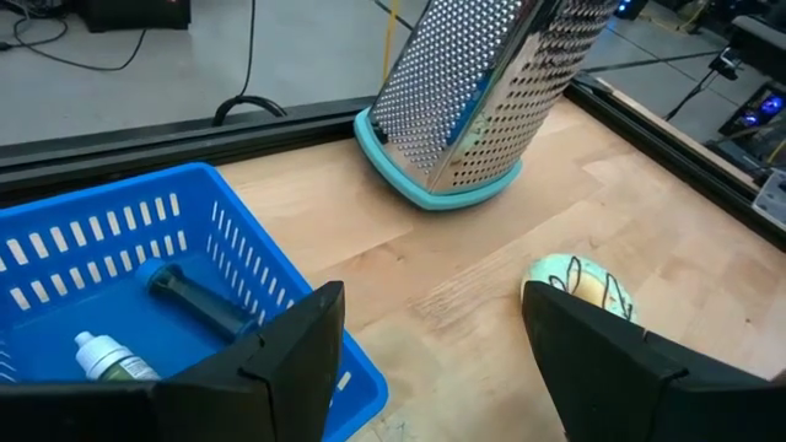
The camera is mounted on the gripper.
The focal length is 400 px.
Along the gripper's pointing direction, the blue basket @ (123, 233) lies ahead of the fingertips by 9 cm.
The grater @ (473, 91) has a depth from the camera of 25 cm.
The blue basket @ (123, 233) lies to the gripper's left.
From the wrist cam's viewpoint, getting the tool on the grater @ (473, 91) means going up.
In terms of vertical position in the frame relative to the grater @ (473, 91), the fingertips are further down.
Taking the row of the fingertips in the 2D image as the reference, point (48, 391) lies below it.
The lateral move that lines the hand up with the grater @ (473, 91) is 4 cm to the right.
